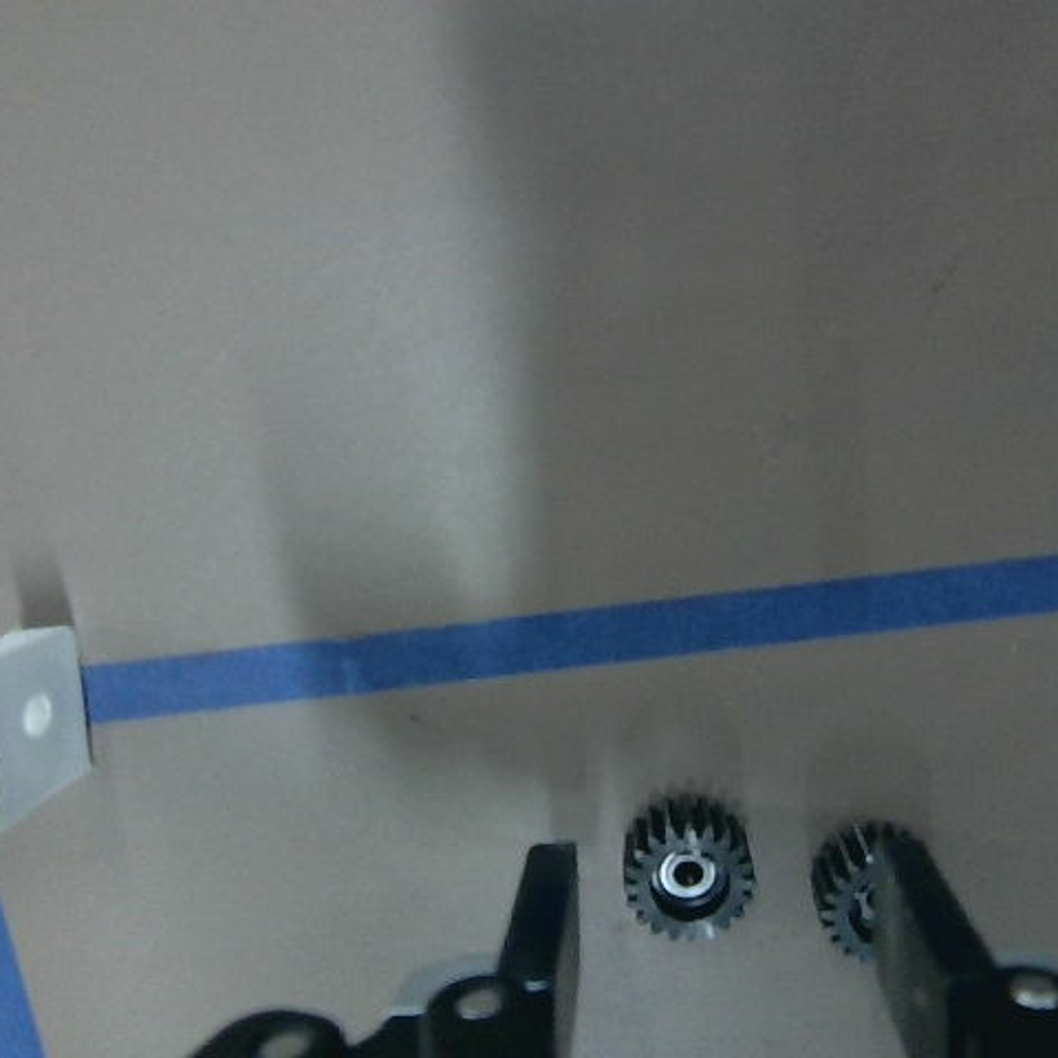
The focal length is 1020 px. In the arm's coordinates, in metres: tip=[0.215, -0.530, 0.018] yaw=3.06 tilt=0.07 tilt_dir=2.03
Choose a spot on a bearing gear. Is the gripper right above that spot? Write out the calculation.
Bearing gear: pixel (684, 876)
Spot straight below the gripper: (717, 865)
Offset right in the picture ~ -0.005 m
Offset up in the picture ~ -0.001 m
Picture right, in the arm's axes = (cos(yaw), sin(yaw)) = (cos(3.06), sin(3.06)) = (-0.997, 0.082)
Picture up, in the arm's axes = (-sin(yaw), cos(yaw)) = (-0.082, -0.997)
Move = offset right * picture right + offset up * picture up = -0.005 * (-0.997, 0.082) + (-0.001) * (-0.082, -0.997) = (0.005, 0.001) m
Target = tip + move = (0.215, -0.530) + (0.005, 0.001) = (0.220, -0.529) m
Distance to move = sqrt(0.005**2 + 0.001**2) = 0.005 m
Lined up (within 0.02 m)? 0.005 < 0.02, so yes
